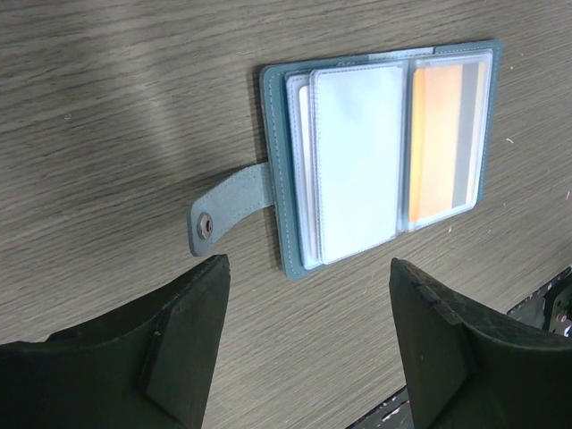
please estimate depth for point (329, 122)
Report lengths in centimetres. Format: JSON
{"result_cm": 17.4}

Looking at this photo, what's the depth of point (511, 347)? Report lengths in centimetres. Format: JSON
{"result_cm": 5.5}

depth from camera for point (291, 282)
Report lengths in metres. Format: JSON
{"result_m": 0.213}

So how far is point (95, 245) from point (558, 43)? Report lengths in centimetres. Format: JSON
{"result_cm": 30.9}

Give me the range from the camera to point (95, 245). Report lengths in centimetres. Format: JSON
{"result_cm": 15.8}

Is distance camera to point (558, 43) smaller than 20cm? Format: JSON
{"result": false}

